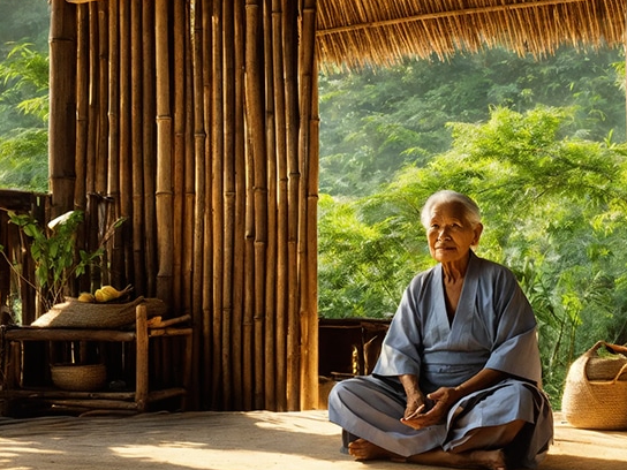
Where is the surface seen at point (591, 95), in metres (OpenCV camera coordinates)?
(3.11, -1.56, 12.14)

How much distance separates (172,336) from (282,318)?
0.66 metres

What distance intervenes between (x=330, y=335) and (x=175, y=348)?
1828 millimetres

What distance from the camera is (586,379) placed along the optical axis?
4872 millimetres

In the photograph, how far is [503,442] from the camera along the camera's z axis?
374 cm

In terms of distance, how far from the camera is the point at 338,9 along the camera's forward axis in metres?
6.82

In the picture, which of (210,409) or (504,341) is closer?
(504,341)

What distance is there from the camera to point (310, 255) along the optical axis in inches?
224

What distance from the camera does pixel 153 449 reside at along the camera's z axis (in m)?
4.30

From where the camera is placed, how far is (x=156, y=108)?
601cm

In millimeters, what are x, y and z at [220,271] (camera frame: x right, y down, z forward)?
(-494, 194, 5808)

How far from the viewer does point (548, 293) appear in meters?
8.24

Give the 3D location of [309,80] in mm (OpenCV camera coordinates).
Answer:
(-21, -815, 5730)

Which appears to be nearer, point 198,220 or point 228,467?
point 228,467

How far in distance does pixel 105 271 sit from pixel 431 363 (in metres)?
2.52

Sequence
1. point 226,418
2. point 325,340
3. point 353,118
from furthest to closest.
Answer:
point 353,118, point 325,340, point 226,418

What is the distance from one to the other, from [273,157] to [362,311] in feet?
14.7

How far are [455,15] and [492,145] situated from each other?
2416 millimetres

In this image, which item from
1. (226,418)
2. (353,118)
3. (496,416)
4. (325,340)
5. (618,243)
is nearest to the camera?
(496,416)

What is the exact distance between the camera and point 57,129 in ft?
20.0

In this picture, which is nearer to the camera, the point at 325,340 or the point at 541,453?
the point at 541,453

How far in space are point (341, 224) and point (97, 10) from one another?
423 cm

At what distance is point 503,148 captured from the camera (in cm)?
879
